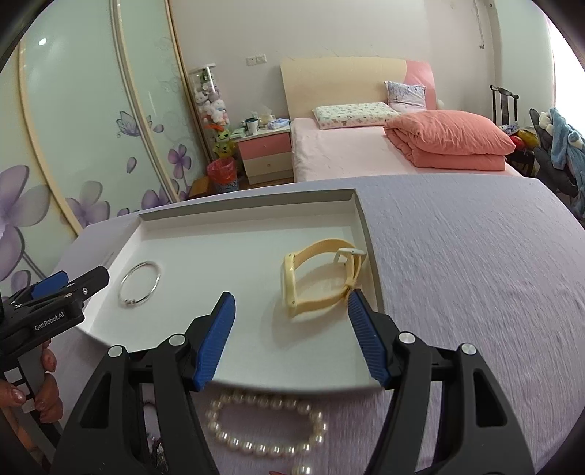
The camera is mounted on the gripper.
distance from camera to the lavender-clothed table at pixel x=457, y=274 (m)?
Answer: 0.175 meters.
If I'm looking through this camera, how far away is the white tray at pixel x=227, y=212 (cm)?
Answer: 28.6 centimeters.
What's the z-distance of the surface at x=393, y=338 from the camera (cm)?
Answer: 7.5 centimeters.
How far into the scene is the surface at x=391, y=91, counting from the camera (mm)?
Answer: 1554 millimeters.
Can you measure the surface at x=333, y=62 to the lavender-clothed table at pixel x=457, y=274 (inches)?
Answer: 81.3 inches.
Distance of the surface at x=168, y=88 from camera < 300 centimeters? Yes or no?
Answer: Yes.
